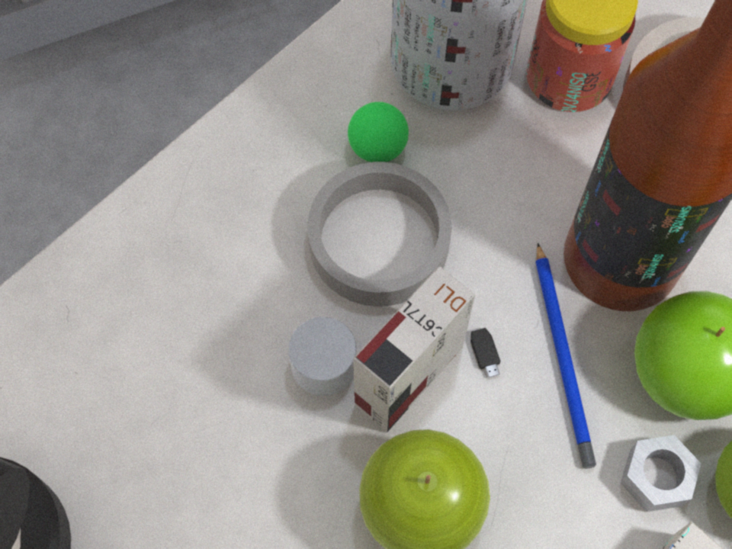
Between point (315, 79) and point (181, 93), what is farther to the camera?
point (181, 93)

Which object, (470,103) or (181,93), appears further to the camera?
(181,93)

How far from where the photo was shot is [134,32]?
1938 millimetres

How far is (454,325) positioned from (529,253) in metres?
0.12

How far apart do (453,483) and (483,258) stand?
0.18 m

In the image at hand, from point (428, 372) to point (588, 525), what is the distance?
0.13 m

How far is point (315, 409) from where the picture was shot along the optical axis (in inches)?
27.68

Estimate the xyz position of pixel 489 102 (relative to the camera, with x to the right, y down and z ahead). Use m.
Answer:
(0.085, -0.119, 0.789)

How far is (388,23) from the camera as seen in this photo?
0.81 metres

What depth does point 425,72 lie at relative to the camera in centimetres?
74.6

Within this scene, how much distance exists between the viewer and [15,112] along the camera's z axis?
187.6 cm

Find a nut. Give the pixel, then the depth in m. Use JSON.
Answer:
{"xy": [675, 458], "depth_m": 0.678}

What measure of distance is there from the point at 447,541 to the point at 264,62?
140.4cm

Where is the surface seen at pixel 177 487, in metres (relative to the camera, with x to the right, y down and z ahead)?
(-0.113, 0.127, 0.684)

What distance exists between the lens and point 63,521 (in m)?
0.66

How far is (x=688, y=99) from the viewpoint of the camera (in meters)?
0.53

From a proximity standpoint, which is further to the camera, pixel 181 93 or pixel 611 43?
pixel 181 93

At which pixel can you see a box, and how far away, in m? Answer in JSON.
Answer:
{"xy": [412, 348], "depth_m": 0.622}

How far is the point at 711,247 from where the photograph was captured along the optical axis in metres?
0.75
